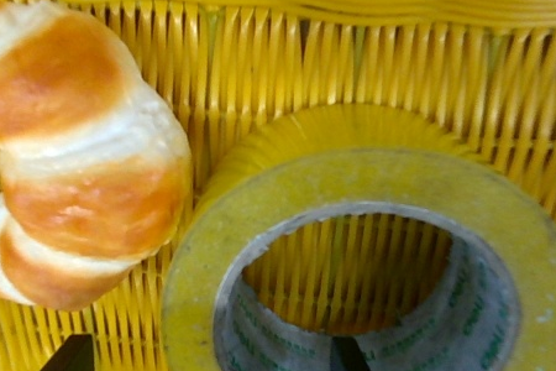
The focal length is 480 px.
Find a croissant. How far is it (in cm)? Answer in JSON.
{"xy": [63, 152], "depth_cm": 12.3}
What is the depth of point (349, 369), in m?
0.131
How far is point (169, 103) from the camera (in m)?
0.164
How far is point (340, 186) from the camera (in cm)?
11.7
